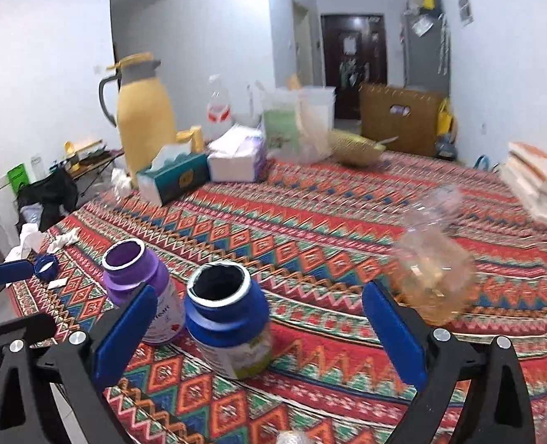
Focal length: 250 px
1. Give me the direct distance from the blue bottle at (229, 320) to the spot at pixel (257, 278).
Straight line: 145 mm.
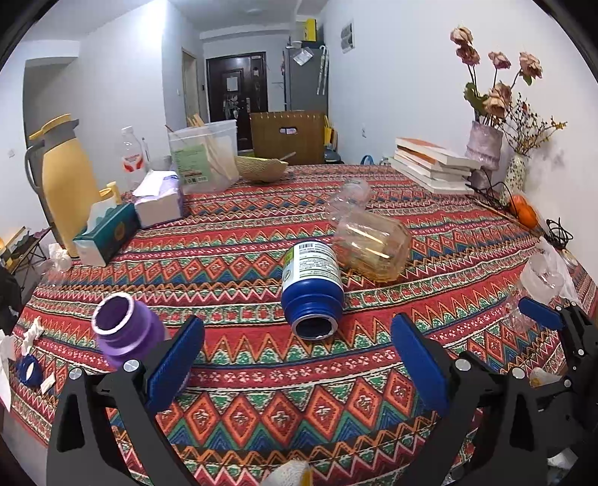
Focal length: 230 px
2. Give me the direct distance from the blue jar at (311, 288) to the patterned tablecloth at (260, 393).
Straight line: 107 mm.
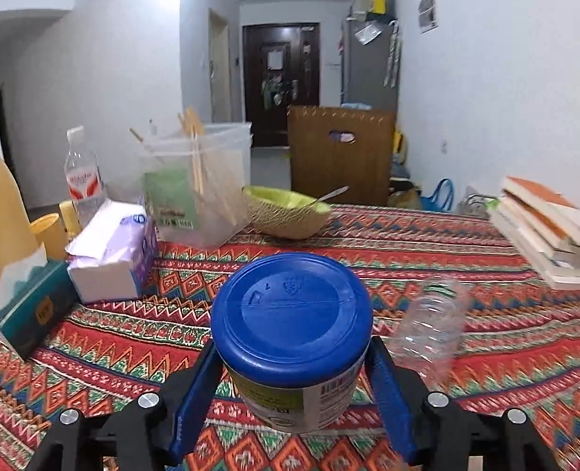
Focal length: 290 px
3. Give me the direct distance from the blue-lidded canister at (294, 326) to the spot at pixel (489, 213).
Straight line: 661 mm.
